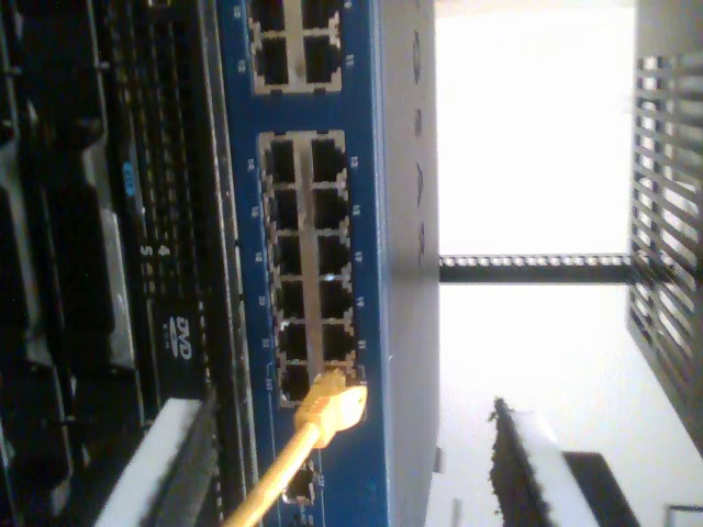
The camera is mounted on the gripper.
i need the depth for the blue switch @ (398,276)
about 9.3 inches
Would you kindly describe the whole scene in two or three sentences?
The photo shows rack-style equipment turned on its side, with a blue-fronted network device next to a black unit marked DVD. A yellow cable is plugged into one of the blue panel's ports, while many of the other ports are empty. Two gripper fingers reach in from the bottom edge, and a bright white background and a slotted metal frame appear on the right.
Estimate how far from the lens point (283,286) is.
about 8.2 inches
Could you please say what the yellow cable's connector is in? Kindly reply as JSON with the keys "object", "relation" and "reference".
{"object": "yellow cable connector", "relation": "in", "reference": "port on the blue panel"}
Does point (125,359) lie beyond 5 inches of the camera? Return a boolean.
true
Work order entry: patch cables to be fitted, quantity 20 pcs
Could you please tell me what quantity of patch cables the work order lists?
The work order lists 20 pcs of patch cables.
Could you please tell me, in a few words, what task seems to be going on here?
Plugging or unplugging a network cable
